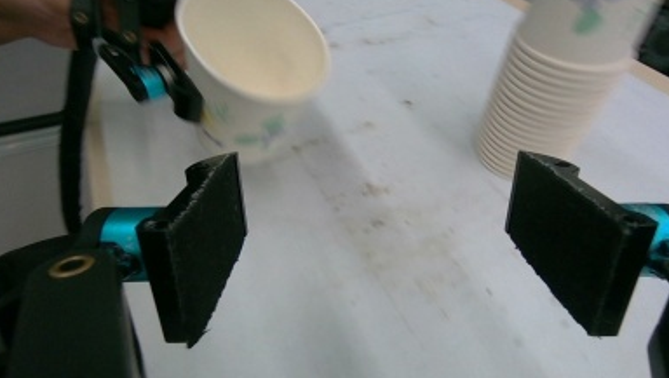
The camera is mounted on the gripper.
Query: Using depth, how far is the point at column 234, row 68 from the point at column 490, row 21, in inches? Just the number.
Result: 14.6
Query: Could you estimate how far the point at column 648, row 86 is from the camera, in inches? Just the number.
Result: 14.8
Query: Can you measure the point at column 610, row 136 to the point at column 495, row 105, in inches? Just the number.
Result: 5.4
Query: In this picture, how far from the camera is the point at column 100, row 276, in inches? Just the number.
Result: 2.6
